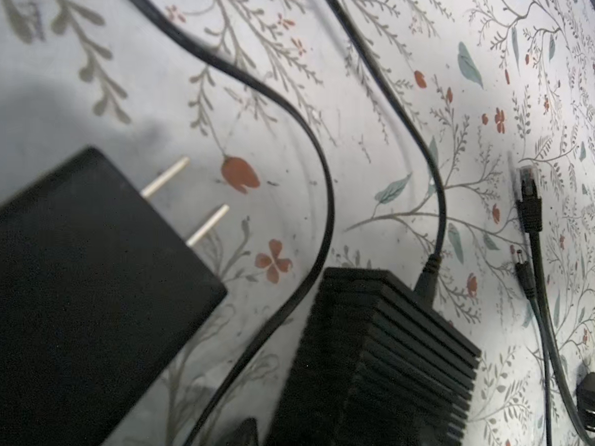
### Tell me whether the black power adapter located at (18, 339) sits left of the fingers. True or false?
True

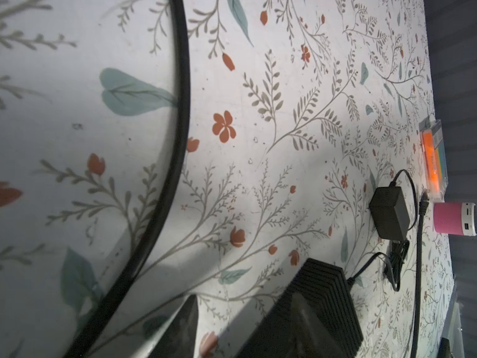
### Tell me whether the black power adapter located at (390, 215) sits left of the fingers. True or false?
False

